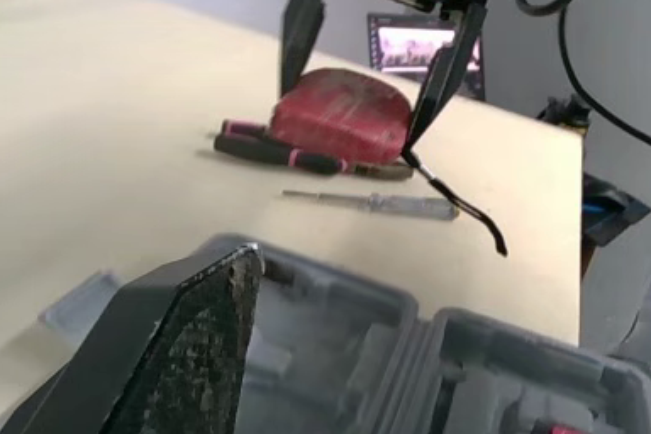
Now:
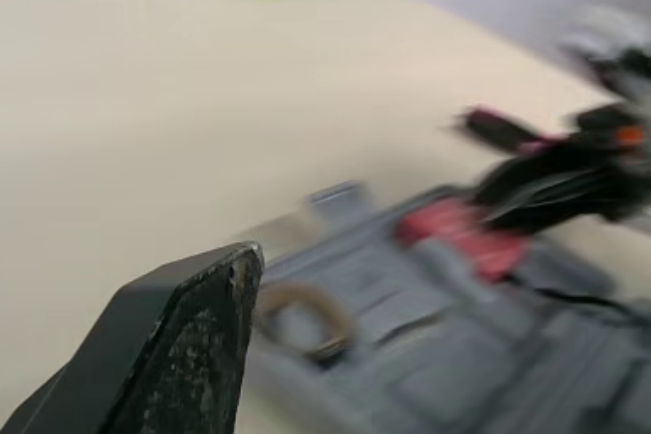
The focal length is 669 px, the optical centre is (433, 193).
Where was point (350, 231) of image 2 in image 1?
hidden
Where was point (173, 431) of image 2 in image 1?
on the gripper
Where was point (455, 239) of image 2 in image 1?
hidden
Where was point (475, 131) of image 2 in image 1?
[228, 154]
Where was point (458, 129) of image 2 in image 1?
[215, 155]
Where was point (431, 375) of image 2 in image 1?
out of view
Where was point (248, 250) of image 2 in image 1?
on the gripper
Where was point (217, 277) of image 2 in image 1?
on the gripper
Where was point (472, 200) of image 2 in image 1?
hidden
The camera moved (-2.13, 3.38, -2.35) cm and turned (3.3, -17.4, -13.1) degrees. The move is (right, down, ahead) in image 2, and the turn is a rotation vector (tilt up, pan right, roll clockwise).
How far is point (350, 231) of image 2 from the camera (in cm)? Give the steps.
Match in image 1: hidden, so can't triangulate
Estimated depth ≈ 32.7 cm
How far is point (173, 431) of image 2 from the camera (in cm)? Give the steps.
Match in image 1: it moves with the camera, so can't triangulate
Estimated depth ≈ 6.8 cm
